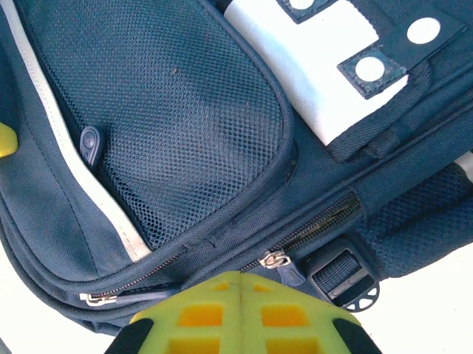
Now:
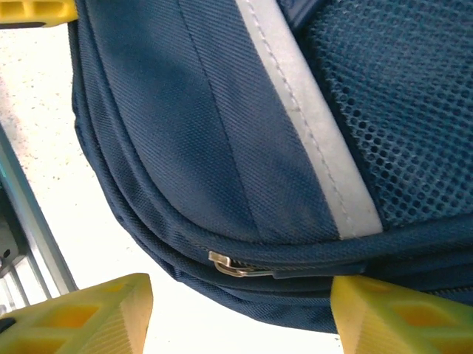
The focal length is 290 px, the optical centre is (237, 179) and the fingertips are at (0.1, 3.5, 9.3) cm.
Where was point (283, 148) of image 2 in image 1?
[103, 224]
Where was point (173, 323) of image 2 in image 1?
out of view
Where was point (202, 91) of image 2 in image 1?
[64, 204]
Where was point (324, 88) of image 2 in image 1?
[113, 189]
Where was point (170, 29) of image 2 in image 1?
[44, 173]
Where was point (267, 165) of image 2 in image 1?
[98, 235]
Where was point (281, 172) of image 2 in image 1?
[104, 237]
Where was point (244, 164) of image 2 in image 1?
[89, 238]
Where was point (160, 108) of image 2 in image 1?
[41, 220]
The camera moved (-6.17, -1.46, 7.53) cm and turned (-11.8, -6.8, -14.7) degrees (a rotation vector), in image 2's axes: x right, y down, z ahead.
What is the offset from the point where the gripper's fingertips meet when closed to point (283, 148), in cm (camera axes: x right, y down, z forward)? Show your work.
Same point in image 1: (103, 224)
Lens distortion: small
With the camera's turn undone = (103, 224) rotated by (11.8, 6.8, 14.7) degrees = (143, 134)
Shift in x = 143 - 283 = -140 px
Pixels from centre = 143 - 237 = -94 px
Depth = (focal length * move right - pixels from centre * move ahead) / shift = (290 * (-6.17) - (-94) * 7.53) / (-140) = (-1789.3 - (-707.82)) / (-140) = -1081.48 / (-140) = 7.7 cm
Right of the camera = (x - centre x) * depth / focal length = (283 - 237) * 7.7 / 290 = 1.2 cm
Down from the camera = (y - centre y) * depth / focal length = (148 - 179) * 7.7 / 290 = -0.8 cm
From the fingertips = (right, down, depth) - fingertips = (1.2, -0.8, 7.7) - (0.1, 3.5, 9.3) = (1.1, -4.3, -1.6) cm
Would closing now pinch that exact spot? no
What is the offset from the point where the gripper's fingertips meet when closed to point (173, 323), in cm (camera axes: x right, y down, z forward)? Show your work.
Same point in image 1: out of view, so can't triangulate
Estimated depth ~ 22.9 cm
Right of the camera = (x - centre x) * depth / focal length = (173 - 237) * 22.9 / 290 = -5.1 cm
Down from the camera = (y - centre y) * depth / focal length = (323 - 179) * 22.9 / 290 = 11.4 cm
From the fingertips = (right, down, depth) - fingertips = (-5.1, 11.4, 22.9) - (0.1, 3.5, 9.3) = (-5.2, 7.9, 13.6) cm
Would closing now pinch that exact spot? no
